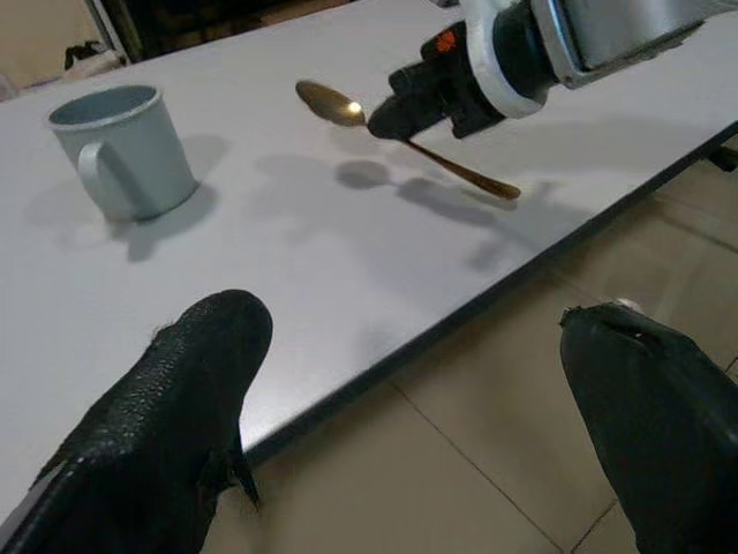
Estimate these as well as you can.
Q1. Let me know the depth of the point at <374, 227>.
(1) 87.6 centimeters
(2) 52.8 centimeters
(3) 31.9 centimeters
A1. 3

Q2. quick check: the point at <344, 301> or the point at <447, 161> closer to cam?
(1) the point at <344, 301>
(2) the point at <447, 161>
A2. 1

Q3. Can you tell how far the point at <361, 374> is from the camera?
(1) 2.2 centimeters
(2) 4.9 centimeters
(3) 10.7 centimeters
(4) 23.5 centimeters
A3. 4

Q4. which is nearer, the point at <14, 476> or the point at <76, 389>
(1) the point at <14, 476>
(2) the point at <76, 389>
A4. 1

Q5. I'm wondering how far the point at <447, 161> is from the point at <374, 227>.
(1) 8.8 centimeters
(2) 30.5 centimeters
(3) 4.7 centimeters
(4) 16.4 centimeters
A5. 1

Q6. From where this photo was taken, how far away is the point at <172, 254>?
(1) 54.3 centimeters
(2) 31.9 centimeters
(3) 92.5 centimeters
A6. 2

